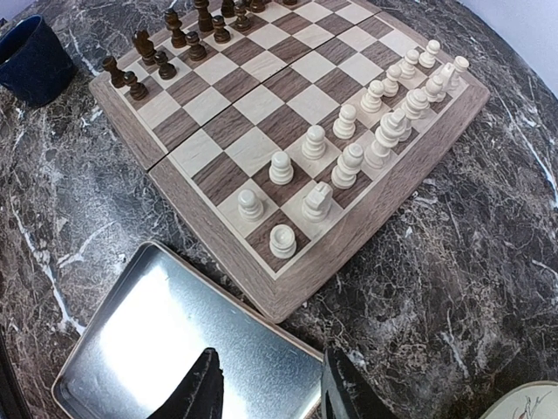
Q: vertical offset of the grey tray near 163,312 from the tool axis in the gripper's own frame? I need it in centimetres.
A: down by 6.8
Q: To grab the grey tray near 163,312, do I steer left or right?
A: left
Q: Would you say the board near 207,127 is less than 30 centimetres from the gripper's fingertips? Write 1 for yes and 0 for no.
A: 1
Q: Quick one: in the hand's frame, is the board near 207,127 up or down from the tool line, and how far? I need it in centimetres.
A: up by 5.0
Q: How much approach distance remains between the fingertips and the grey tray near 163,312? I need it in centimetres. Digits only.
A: 8.8
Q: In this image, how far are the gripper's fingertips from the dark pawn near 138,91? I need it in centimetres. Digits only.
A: 23.3
